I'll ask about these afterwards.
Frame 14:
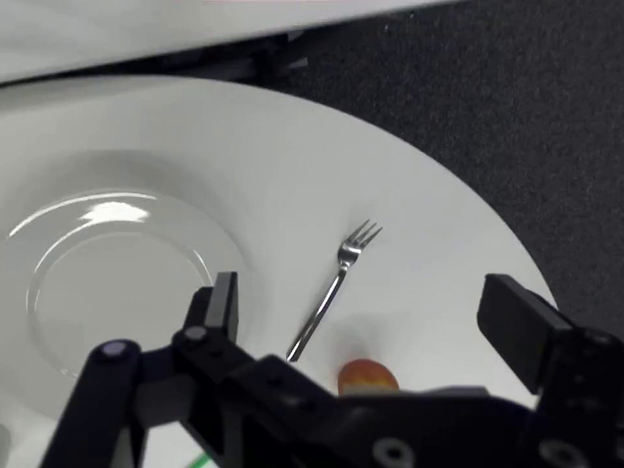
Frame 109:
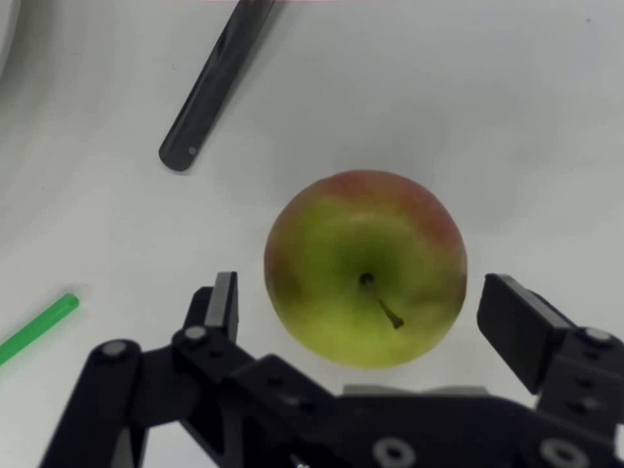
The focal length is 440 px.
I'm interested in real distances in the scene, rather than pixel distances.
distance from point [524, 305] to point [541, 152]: 8.0 cm.
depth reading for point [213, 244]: 19.8 cm.
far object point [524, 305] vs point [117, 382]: Point [524, 305].
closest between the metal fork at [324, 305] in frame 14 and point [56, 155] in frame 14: Point [56, 155] in frame 14.
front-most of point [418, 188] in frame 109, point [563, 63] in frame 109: Point [418, 188] in frame 109.
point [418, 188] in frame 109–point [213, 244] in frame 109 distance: 9.6 cm.
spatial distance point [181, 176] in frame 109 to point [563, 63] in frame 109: 16.1 cm.
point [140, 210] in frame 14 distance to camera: 40.7 cm.
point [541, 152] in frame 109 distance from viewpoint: 18.9 cm.
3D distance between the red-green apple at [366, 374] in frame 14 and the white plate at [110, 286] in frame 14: 28.6 cm.
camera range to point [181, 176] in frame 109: 19.4 cm.
